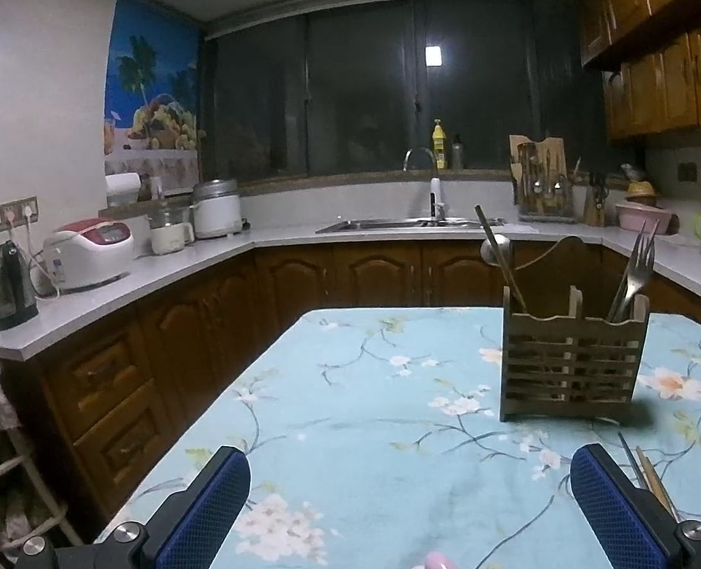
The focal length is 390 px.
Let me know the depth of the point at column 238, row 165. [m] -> 2.470 m
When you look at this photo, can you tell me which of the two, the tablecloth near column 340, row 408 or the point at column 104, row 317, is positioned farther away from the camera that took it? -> the point at column 104, row 317
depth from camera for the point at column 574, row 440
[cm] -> 36.2 cm
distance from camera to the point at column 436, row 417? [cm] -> 44.6 cm
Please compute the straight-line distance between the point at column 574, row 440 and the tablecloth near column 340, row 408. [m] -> 0.288 m
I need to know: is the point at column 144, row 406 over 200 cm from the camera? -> no
